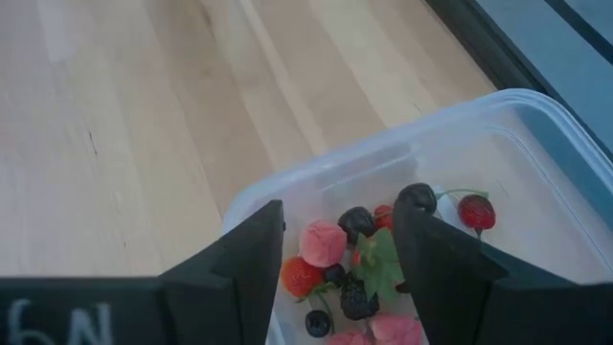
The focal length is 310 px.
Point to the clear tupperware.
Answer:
[498,152]

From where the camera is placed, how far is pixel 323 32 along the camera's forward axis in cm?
27.0

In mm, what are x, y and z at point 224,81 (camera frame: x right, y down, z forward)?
(-67, -74, 255)

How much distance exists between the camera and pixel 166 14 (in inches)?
11.07

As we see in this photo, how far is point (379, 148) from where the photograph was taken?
15.0cm

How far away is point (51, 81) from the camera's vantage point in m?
0.258

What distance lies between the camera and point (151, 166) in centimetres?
23.0

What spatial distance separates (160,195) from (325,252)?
0.125 metres

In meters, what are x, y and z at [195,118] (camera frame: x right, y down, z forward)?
(-0.087, -0.042, 0.243)

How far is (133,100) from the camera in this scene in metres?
0.251

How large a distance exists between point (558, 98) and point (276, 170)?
21.4 centimetres

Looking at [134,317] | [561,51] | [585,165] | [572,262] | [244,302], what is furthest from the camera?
[561,51]

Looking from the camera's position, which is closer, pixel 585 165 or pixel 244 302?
pixel 244 302

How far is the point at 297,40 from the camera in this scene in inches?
10.53

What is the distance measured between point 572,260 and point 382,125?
0.502 ft

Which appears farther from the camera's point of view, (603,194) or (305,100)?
(305,100)

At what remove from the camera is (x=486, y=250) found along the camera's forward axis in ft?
0.233

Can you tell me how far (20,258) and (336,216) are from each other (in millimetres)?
217
